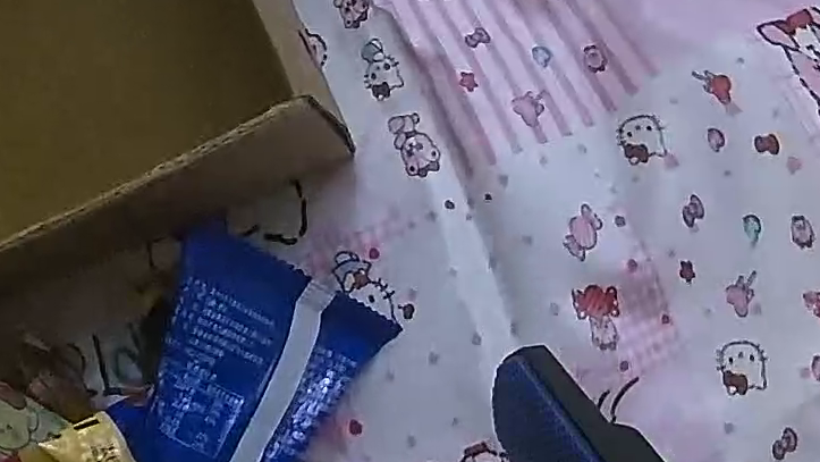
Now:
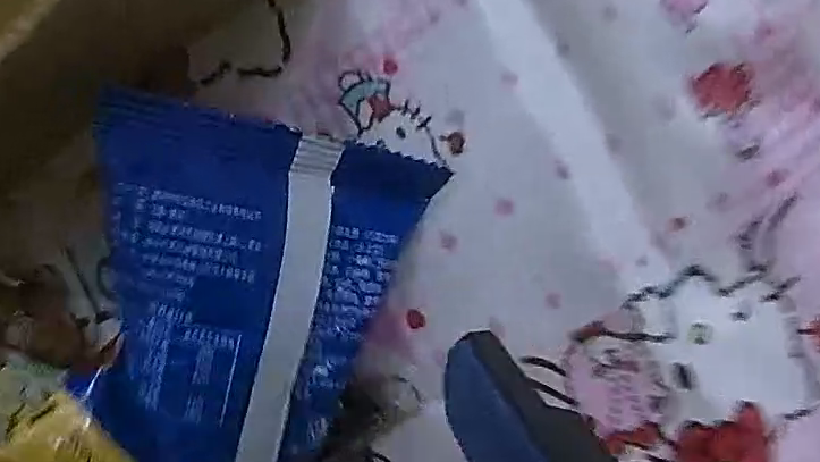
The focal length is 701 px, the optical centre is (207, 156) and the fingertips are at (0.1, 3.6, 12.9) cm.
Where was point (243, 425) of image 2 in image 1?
out of view
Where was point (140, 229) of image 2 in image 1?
[196, 311]
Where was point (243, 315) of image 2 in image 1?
[248, 385]
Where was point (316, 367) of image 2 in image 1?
[285, 437]
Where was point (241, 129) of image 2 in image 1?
[274, 263]
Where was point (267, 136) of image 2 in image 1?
[289, 273]
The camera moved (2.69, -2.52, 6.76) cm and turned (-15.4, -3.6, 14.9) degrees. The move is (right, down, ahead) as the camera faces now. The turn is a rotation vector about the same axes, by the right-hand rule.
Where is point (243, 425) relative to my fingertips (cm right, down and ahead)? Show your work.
In image 1: out of view, so can't triangulate
Depth ≈ 13.5 cm
Right of the camera ≈ 0.7 cm
Down from the camera ≈ 5.5 cm
Offset = (right, down, depth) − fingertips = (0.7, 5.5, 13.5) − (0.1, 3.6, 12.9) = (0.6, 1.9, 0.6) cm
Is that point where the fingertips would close? no
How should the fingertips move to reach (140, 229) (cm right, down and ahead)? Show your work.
In image 1: (196, 311)
Lens distortion: small
With the camera's turn undone = (196, 311) rotated by (15.4, 3.6, -14.9) degrees = (255, 114)
Disparity in x = 255 − 140 = 115 px
Pixels from centre = 255 − 207 = 48 px
Depth = (focal length × move right − pixels from centre × move ahead) / disparity = (701 × 2.69 − 48 × 6.76) / 115 = (1885.69 − 324.48) / 115 = 1561.21 / 115 = 13.6 cm
Right of the camera = (x − centre x) × depth / focal length = (140 − 207) × 13.6 / 701 = -1.3 cm
Down from the camera = (y − centre y) × depth / focal length = (229 − 156) × 13.6 / 701 = 1.4 cm
Offset = (right, down, depth) − fingertips = (-1.3, 1.4, 13.6) − (0.1, 3.6, 12.9) = (-1.4, -2.2, 0.7) cm
Is that point where the fingertips would close? no
